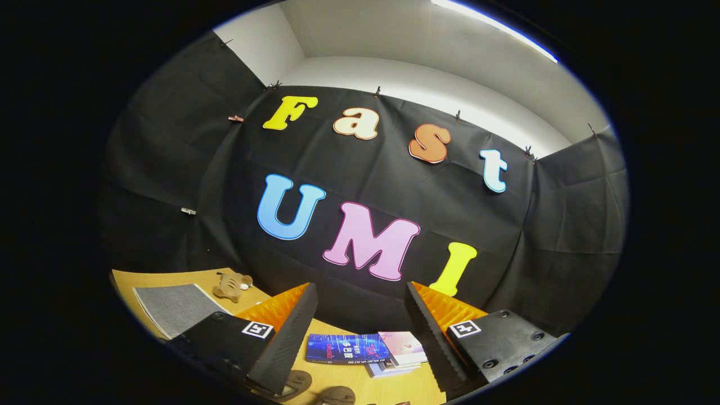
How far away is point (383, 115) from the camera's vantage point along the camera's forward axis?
35.78 inches

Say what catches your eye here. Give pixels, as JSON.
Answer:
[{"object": "wooden bench", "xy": [388, 388]}]

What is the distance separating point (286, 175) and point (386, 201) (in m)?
0.530

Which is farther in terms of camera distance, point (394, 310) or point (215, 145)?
point (215, 145)

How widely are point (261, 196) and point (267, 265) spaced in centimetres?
41.8

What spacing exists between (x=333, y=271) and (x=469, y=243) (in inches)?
26.42

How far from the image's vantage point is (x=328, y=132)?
2.972ft

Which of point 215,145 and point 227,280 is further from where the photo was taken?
point 215,145

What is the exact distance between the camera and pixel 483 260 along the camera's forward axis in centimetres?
77.6

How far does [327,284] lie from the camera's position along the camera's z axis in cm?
77.8

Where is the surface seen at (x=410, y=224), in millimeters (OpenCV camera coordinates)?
(203, 77, 808)

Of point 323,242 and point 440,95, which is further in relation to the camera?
point 440,95

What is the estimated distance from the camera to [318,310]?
75.5 cm

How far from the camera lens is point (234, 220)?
0.872m

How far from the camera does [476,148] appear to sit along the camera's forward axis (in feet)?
2.797

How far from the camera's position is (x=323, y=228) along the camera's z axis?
82.1cm

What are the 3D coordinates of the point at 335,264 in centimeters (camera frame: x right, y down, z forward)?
(-13.3, 28.2, 79.4)

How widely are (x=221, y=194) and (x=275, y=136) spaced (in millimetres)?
541
